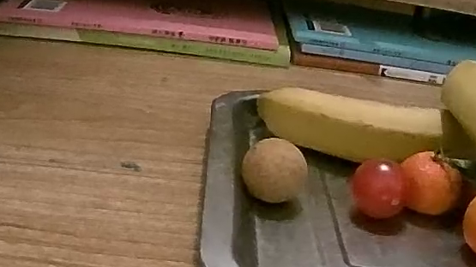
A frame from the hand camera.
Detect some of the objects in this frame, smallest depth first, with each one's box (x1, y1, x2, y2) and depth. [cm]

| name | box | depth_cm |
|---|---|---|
| red grape | [350, 159, 407, 220] | 25.9 |
| yellow banana | [257, 87, 442, 163] | 30.0 |

